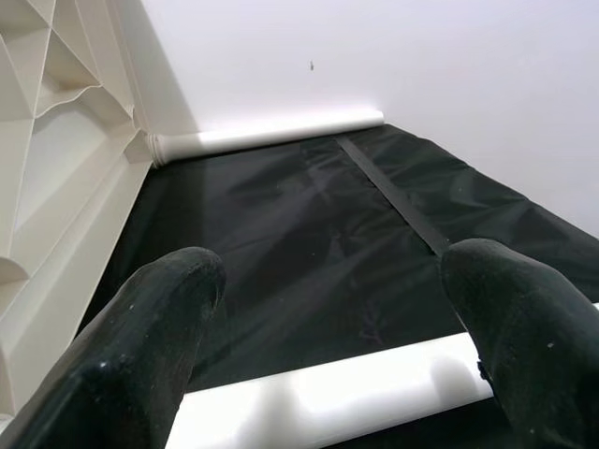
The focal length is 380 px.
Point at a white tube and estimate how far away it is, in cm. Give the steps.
Location: (169, 149)
Edge pixels: (152, 150), (383, 120)
Size in pixels = √((383 - 152)² + (150 - 120)²) = 233 px
True size ≈ 37.4 cm
Distance from the camera = focal length · true size / size in pixels = 380 · 37.4 / 233 = 61.0 cm
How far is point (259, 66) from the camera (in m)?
0.56
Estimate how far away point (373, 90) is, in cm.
58.7
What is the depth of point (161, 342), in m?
0.07
